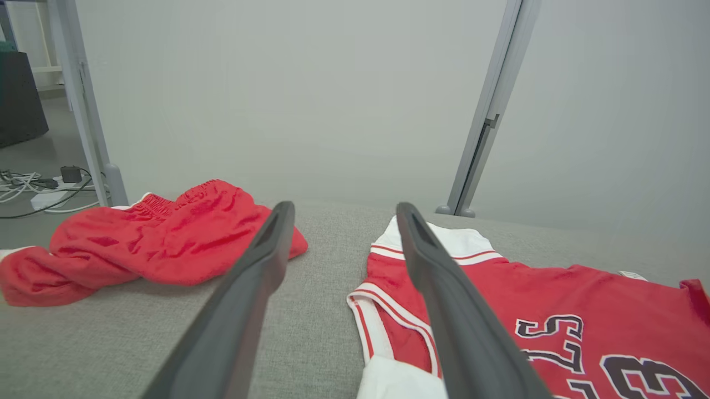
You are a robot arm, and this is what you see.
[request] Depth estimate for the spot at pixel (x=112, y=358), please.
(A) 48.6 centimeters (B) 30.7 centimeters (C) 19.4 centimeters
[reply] (C)
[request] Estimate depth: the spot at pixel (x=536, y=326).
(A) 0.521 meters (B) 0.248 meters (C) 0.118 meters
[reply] (B)
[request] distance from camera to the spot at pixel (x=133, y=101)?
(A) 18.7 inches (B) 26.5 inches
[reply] (B)
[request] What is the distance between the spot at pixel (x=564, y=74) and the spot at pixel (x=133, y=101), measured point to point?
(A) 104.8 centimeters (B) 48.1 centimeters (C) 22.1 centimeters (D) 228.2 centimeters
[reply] (A)
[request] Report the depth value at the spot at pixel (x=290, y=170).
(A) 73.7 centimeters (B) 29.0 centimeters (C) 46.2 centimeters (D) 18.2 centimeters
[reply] (A)
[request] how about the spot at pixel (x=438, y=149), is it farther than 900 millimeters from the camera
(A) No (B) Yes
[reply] (A)
